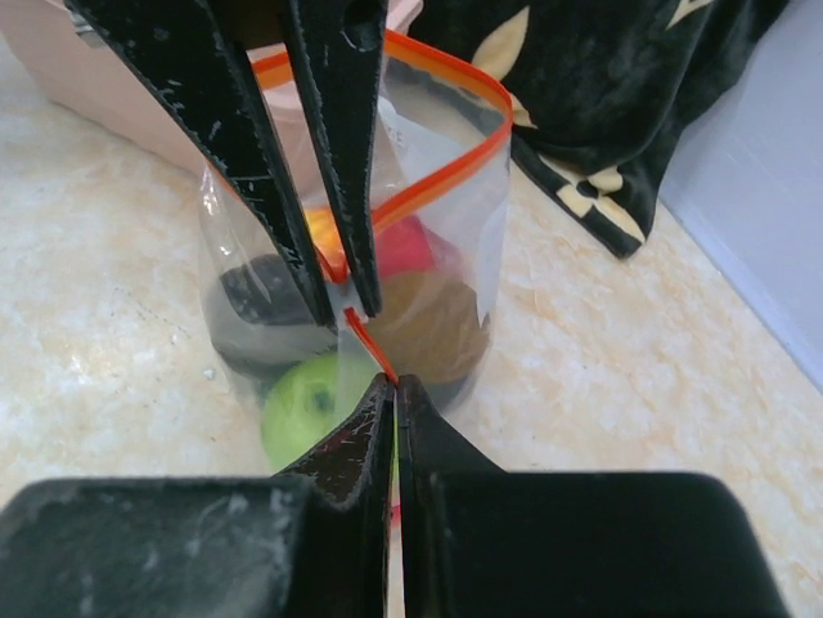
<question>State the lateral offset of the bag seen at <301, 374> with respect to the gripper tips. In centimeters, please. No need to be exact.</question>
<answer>left: 5 cm</answer>
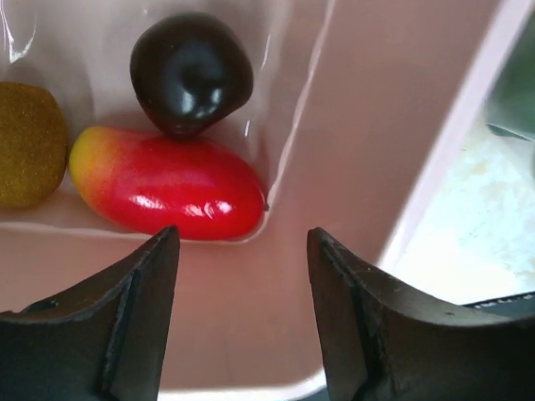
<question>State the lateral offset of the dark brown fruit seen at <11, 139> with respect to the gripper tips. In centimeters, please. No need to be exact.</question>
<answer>left: 12 cm</answer>
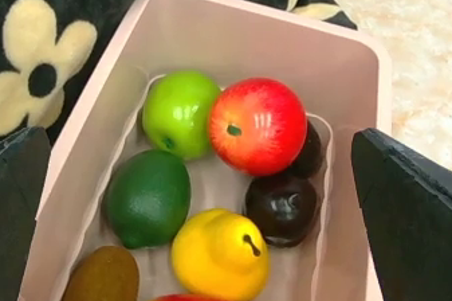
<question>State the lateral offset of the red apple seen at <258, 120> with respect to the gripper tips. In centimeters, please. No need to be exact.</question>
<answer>right: 4 cm</answer>
